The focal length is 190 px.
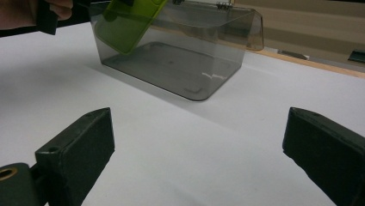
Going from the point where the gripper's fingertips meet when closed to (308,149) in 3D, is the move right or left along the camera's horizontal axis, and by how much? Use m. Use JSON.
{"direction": "right", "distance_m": 0.046}

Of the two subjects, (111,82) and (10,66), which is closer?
(111,82)

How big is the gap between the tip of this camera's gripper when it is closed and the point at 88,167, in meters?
0.064

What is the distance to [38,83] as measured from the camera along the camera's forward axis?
28.3 cm

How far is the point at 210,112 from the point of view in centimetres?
24.0

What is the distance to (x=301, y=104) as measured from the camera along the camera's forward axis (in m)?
0.260

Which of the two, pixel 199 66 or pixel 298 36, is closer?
pixel 199 66

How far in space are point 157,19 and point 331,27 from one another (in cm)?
132.4

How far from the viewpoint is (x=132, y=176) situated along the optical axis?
0.534 ft

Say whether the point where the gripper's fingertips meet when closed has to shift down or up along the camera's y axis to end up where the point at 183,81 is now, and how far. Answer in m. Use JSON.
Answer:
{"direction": "up", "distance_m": 0.035}

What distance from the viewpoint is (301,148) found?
84 mm

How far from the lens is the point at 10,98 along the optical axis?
0.250 meters

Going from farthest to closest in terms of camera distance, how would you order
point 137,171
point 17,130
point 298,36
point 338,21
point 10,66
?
point 298,36 > point 338,21 > point 10,66 > point 17,130 > point 137,171

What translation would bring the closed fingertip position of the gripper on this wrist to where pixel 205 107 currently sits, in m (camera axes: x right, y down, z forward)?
(0.022, -0.001, 0.137)

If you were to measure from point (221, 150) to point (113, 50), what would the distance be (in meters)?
0.233

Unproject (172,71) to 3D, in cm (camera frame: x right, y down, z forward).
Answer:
(-1.3, -4.2, 25.1)

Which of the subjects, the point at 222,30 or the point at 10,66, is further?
the point at 10,66

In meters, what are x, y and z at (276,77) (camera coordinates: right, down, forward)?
(0.165, -0.045, 0.325)

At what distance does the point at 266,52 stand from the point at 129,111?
339mm

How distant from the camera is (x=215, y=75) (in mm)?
254

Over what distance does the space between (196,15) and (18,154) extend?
13.72 inches

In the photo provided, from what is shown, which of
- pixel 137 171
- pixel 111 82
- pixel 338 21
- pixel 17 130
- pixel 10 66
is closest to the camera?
pixel 137 171

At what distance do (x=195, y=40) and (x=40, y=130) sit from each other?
0.199 meters

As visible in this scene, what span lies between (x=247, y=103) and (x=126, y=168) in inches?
6.92

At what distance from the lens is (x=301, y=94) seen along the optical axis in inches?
11.04

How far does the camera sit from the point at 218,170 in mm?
171

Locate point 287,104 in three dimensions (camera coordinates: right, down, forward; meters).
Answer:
(0.146, 0.002, 0.259)
